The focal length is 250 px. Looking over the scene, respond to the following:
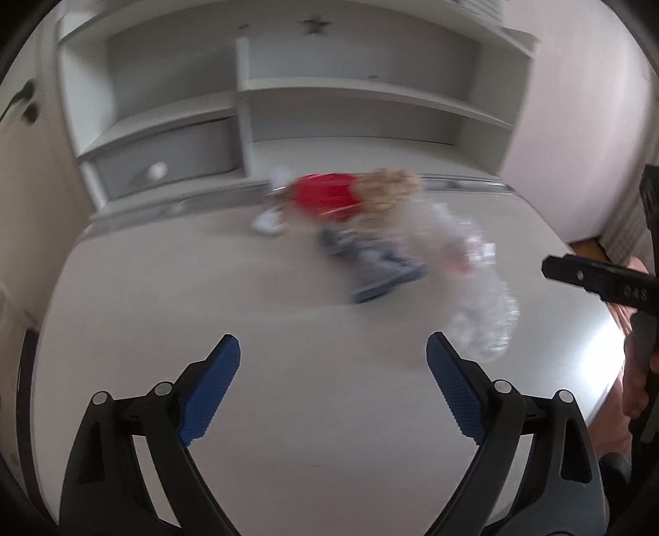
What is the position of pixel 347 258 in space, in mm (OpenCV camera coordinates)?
(15, -9, 234)

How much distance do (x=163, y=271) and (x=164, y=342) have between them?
0.252 feet

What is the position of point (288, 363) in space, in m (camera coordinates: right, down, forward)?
(-0.030, 0.066, 0.165)

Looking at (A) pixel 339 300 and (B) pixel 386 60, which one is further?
(B) pixel 386 60

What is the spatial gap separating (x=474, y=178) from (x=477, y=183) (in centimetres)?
1.9

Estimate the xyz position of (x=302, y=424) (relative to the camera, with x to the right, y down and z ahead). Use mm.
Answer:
(-18, 98, 137)

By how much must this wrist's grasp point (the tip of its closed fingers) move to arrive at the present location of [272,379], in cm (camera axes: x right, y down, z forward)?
(-3.9, 4.0, 2.5)

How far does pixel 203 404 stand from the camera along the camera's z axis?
0.227ft

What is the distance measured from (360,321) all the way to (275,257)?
0.317 feet

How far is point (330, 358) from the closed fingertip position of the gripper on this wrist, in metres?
0.049

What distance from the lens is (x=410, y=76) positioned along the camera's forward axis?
0.374 meters

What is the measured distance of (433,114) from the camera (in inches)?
17.66

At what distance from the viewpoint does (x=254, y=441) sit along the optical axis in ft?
0.412

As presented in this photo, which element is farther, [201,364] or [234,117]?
[234,117]

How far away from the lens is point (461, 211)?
1.028 ft

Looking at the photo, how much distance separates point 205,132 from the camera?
266 mm

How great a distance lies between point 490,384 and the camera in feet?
0.220

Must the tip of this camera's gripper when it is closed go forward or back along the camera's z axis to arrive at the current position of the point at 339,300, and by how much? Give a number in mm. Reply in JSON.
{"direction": "forward", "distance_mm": 73}

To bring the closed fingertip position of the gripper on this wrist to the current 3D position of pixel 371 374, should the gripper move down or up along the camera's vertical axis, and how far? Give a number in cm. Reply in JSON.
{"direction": "down", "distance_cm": 4.0}

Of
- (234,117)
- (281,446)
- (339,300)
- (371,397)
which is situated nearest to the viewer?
(281,446)

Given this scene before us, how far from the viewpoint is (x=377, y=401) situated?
15.1 cm

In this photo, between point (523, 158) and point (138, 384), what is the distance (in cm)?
106.1

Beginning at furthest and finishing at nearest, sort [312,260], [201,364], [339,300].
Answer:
[312,260], [339,300], [201,364]

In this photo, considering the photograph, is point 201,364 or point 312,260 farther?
point 312,260

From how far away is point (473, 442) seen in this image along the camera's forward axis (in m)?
0.127

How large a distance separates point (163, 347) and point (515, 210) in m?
0.516

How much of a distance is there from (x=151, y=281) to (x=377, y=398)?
219 mm
